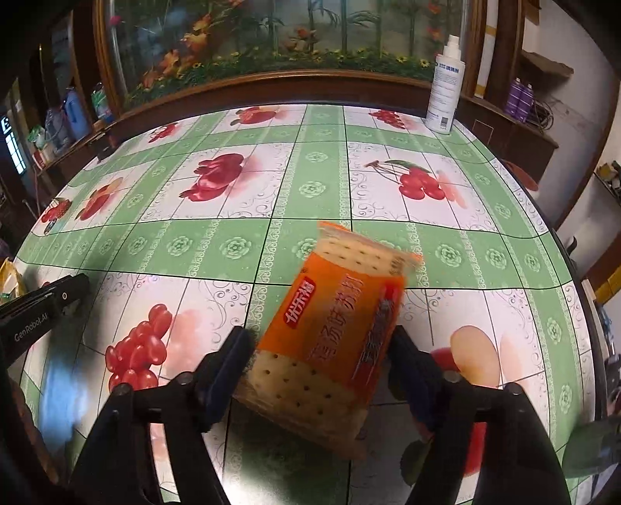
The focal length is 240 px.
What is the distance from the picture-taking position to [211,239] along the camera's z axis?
6.44 inches

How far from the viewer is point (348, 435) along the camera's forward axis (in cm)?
8.5

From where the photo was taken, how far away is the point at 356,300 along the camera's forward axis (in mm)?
112

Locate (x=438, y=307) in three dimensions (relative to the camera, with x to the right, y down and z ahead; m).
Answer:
(0.073, 0.024, 0.130)

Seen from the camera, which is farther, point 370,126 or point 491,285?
point 370,126

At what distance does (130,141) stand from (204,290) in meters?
0.48

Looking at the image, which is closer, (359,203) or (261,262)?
(261,262)

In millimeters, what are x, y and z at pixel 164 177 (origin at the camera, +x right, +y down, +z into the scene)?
(-178, -106, 225)

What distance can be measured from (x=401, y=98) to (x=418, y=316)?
105.6cm

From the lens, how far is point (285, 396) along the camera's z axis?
88 millimetres

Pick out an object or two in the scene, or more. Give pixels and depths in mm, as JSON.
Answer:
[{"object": "bench", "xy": [310, 186], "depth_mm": 198}, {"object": "white spray bottle", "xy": [444, 93], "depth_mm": 242}, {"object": "orange cracker packet", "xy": [330, 322], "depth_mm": 105}]

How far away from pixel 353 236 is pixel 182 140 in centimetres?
32.9

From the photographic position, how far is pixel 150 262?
150 millimetres

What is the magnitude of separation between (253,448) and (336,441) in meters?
0.04

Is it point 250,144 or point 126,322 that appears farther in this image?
point 250,144

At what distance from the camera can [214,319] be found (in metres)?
0.13

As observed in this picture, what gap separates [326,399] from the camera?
0.09m

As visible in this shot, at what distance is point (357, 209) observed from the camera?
0.588 feet
